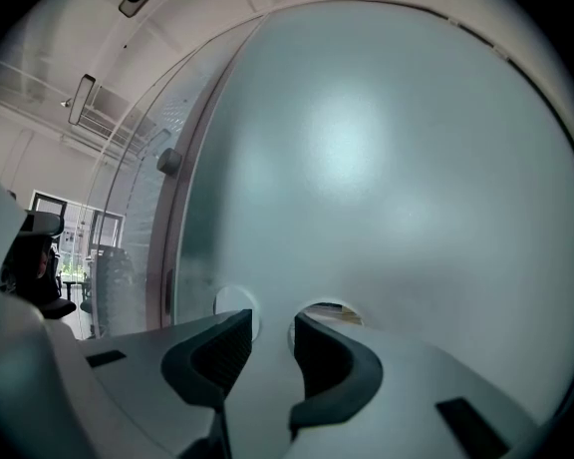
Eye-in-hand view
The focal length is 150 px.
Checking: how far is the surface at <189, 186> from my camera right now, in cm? The surface at <189, 186> lies at roughly 14.8 centimeters from the camera.
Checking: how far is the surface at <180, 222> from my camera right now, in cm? The surface at <180, 222> lies at roughly 13.8 centimeters from the camera.
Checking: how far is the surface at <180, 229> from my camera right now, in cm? The surface at <180, 229> lies at roughly 13.7 centimeters from the camera.
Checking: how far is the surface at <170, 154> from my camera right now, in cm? The surface at <170, 154> lies at roughly 14.1 centimeters from the camera.
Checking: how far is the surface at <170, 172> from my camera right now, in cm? The surface at <170, 172> lies at roughly 15.0 centimeters from the camera.
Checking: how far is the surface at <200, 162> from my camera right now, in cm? The surface at <200, 162> lies at roughly 16.4 centimeters from the camera.
